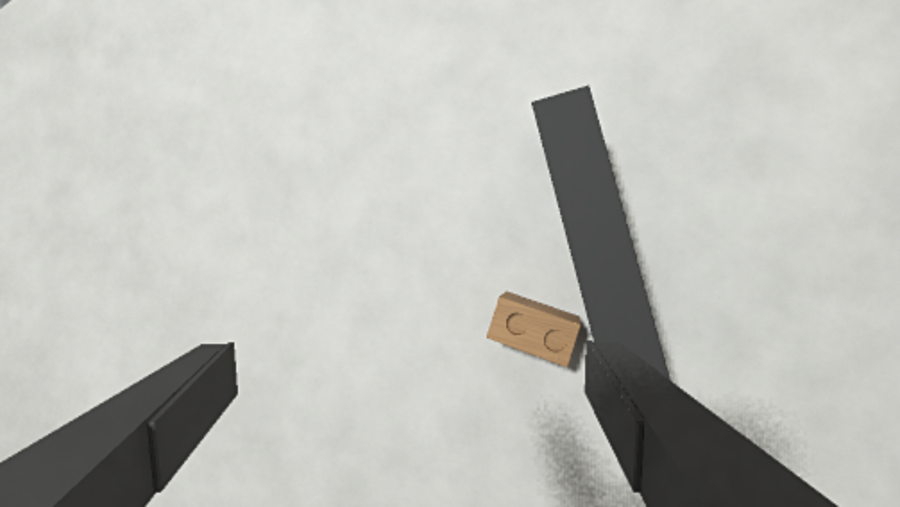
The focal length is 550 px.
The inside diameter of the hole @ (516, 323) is 0.7 inches.
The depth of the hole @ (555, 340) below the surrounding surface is 0.3 inches.
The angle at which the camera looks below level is 78 degrees.
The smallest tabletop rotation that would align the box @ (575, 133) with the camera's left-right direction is 76 degrees.
